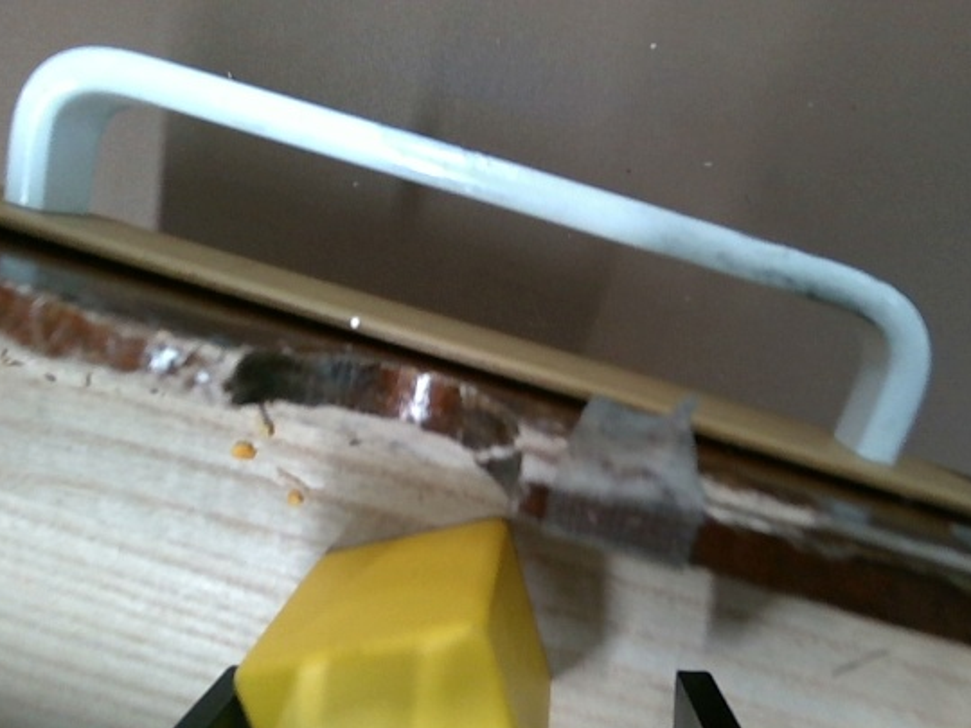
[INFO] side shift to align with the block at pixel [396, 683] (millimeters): left by 12
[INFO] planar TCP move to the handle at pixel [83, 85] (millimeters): left by 65, up by 124
